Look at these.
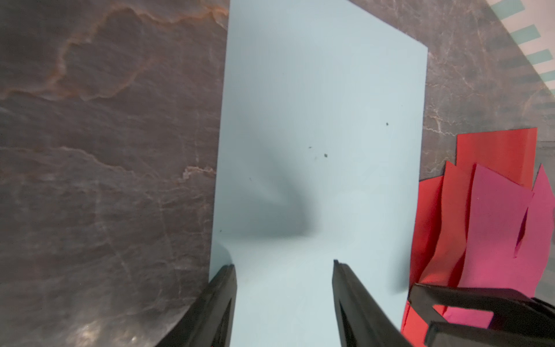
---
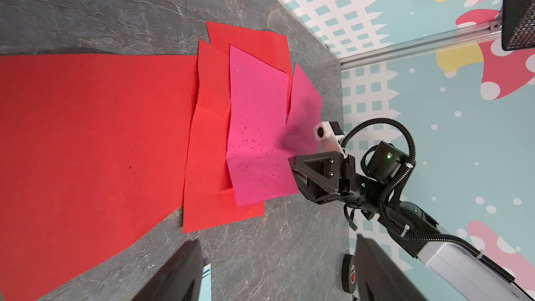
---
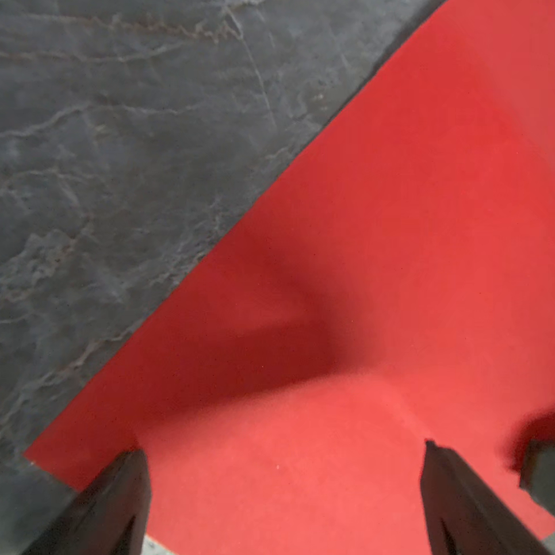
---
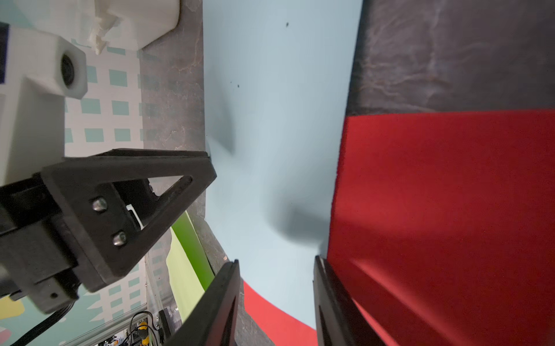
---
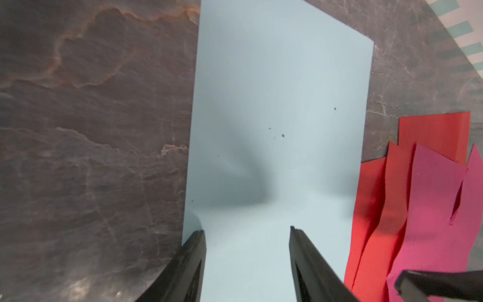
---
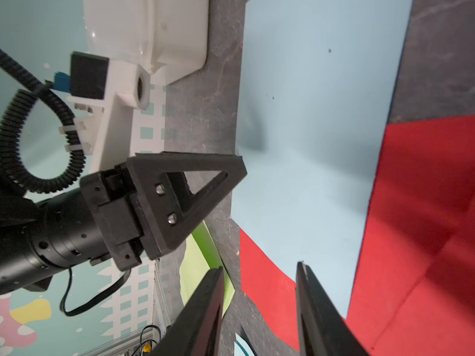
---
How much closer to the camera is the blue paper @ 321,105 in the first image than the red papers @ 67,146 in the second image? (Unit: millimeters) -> 58mm.
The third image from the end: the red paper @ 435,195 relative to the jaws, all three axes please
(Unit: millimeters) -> 54mm to the right / 51mm up / 8mm back.
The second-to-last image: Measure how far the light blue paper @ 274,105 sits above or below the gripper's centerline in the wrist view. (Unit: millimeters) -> 61mm up.
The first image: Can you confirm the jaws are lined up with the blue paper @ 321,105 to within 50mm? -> No.
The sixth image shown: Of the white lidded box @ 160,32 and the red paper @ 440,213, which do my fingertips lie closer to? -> The red paper.
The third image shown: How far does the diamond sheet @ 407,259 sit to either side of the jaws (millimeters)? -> 40mm to the right.
